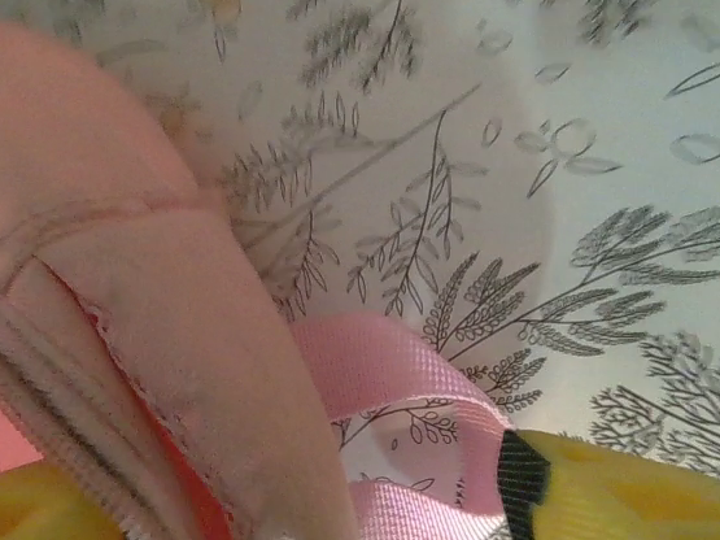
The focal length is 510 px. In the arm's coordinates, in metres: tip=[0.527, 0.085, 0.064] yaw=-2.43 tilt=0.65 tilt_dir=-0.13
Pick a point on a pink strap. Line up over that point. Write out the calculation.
Pink strap: pixel (401, 383)
Spot straight below the gripper: (326, 457)
Offset right in the image ≈ 0.005 m
Offset up in the image ≈ 0.009 m
Image right, in the arm's axes = (cos(yaw), sin(yaw)) = (cos(-2.43), sin(-2.43)) = (-0.757, -0.653)
Image up, in the arm's axes = (-sin(yaw), cos(yaw)) = (0.653, -0.757)
Move = offset right · image right + offset up · image up = 0.005 · (-0.757, -0.653) + 0.009 · (0.653, -0.757) = (0.002, -0.010) m
Goal = tip + move = (0.527, 0.085) + (0.002, -0.010) = (0.529, 0.075) m
Distance to move = √(0.002² + (-0.010)²) = 0.010 m
Lined up to begin with (within 0.02 m)? 0.010 < 0.02, so yes
